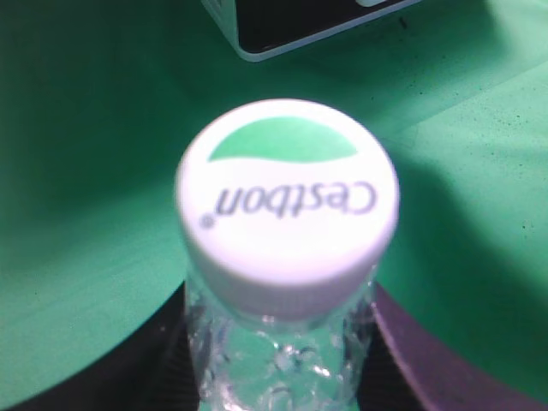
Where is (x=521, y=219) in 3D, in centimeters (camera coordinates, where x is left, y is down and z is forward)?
(-23.1, 2.6, 39.8)

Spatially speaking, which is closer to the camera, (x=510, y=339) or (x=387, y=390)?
(x=387, y=390)

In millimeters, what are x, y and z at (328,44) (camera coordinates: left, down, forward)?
(-64, -172, 496)

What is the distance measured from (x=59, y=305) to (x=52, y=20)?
13.22 inches

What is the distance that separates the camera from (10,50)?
1.528 feet

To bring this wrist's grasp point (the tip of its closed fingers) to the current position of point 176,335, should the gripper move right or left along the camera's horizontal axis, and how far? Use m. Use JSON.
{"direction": "left", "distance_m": 0.021}

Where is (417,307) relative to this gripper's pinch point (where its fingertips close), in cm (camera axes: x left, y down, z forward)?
(-11.8, 6.6, 23.5)

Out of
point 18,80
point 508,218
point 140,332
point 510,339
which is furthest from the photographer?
point 18,80

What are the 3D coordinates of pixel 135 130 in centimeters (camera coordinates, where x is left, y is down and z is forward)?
(13.9, -6.1, 42.6)

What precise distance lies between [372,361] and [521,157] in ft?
1.373

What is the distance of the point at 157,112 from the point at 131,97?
34 mm

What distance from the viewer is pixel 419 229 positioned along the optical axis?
0.389 meters

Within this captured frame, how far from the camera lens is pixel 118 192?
0.393m

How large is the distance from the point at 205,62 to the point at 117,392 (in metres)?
0.450

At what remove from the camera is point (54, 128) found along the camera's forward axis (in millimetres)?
422

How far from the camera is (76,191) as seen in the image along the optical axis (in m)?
0.391

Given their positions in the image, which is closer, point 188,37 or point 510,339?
point 510,339

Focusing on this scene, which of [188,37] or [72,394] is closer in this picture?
[72,394]

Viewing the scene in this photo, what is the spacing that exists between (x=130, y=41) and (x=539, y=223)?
465 millimetres

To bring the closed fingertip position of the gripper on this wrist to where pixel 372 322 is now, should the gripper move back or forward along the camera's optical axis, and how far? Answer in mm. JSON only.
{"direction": "back", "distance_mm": 30}

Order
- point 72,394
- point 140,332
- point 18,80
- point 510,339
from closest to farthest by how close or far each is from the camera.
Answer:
point 72,394 < point 140,332 < point 510,339 < point 18,80

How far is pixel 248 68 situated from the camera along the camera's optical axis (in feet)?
1.553

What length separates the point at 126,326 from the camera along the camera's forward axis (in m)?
0.337

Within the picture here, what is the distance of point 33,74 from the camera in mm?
452

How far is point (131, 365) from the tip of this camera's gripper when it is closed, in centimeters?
5.5

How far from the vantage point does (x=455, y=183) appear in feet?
1.357

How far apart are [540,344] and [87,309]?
1.207ft
